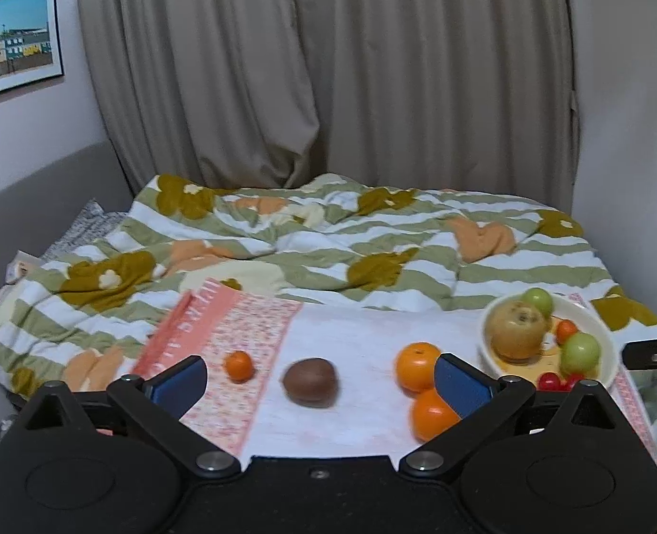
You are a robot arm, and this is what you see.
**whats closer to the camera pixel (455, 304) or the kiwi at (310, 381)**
The kiwi at (310, 381).

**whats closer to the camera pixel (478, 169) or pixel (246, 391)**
Pixel (246, 391).

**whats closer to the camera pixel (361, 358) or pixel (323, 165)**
Pixel (361, 358).

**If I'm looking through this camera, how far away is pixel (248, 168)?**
About 58.0 inches.

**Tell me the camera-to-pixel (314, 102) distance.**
About 52.5 inches.

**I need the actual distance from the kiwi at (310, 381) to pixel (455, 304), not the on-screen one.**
About 21.1 inches.

